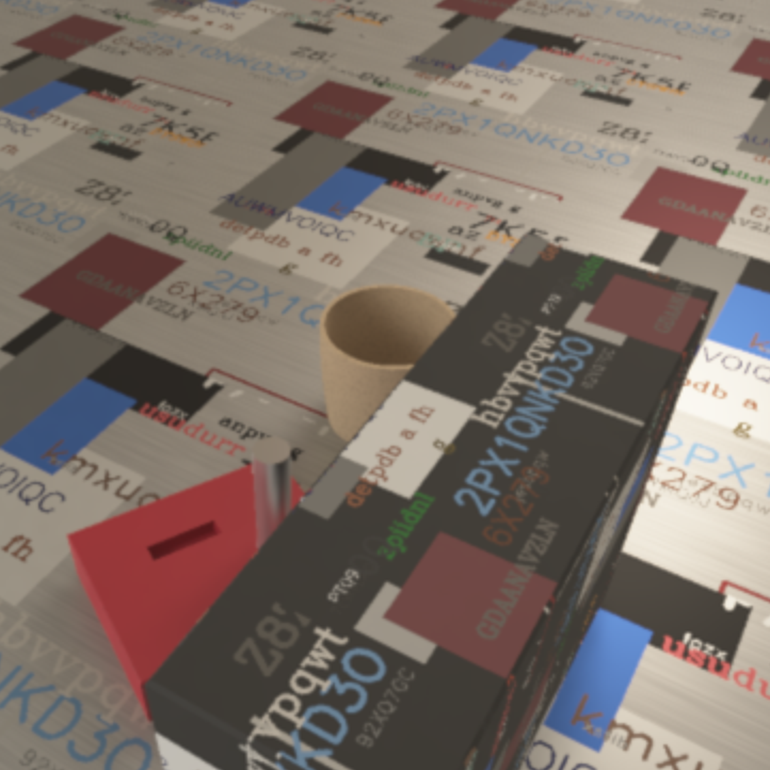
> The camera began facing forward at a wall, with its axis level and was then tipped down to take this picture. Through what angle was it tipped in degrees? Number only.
40
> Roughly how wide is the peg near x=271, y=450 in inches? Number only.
0.4
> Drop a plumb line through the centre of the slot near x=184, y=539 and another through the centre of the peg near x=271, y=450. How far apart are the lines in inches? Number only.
1.1
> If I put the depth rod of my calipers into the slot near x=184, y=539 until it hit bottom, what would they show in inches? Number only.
0.2
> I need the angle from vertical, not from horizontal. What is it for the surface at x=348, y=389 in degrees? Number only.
4
